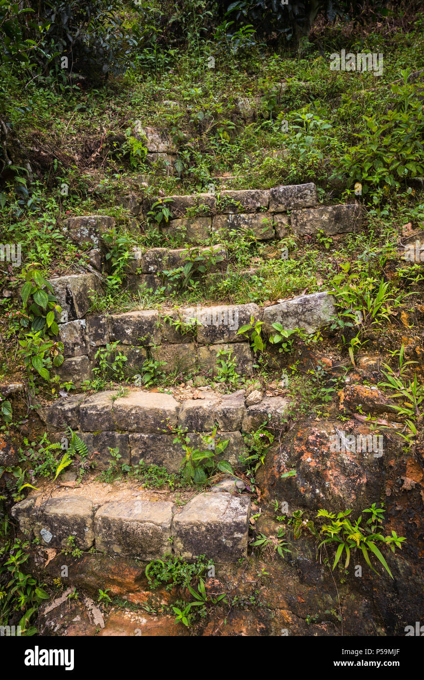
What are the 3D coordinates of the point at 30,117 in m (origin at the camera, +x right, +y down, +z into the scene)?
(-2.61, -3.20, 4.79)

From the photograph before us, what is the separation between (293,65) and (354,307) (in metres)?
5.58

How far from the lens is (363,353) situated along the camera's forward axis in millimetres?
3227

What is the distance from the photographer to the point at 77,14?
19.5 feet

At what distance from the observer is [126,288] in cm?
428

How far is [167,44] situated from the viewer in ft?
23.9

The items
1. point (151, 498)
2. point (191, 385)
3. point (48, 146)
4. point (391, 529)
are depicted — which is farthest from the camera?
point (48, 146)

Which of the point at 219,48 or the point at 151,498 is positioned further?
the point at 219,48

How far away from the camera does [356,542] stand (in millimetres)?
2496

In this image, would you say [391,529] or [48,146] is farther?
[48,146]

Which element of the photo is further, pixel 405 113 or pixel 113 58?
pixel 113 58

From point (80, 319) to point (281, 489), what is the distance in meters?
2.76

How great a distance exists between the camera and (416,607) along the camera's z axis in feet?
7.78

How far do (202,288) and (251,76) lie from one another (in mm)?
5025

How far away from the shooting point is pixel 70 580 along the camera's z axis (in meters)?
3.03

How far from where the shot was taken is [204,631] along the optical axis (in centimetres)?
263

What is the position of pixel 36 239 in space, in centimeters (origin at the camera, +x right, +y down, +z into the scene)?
(-207, -119, 394)

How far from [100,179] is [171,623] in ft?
17.3

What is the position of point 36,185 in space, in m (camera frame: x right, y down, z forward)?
(-2.33, -2.06, 4.43)

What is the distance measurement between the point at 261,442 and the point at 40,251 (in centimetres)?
323

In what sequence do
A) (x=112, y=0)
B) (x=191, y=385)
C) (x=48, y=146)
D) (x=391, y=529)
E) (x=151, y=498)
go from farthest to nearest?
(x=112, y=0), (x=48, y=146), (x=191, y=385), (x=151, y=498), (x=391, y=529)

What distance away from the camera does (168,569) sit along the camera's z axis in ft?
9.23
